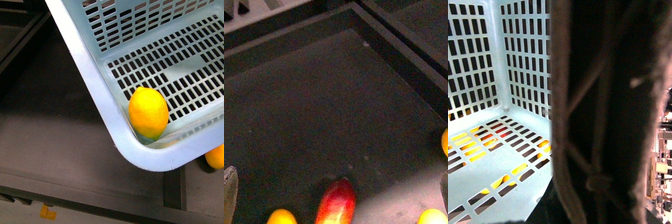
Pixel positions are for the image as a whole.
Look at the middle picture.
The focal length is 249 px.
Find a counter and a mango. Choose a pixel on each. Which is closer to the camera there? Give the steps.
Counter: pixel (281, 106), depth ~ 64.0 cm
Mango: pixel (336, 211), depth ~ 40.7 cm
Depths: 40.7 < 64.0
Closer to the camera: mango
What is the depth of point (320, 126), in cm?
58.2
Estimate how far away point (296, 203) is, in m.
0.481
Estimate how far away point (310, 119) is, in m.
0.599
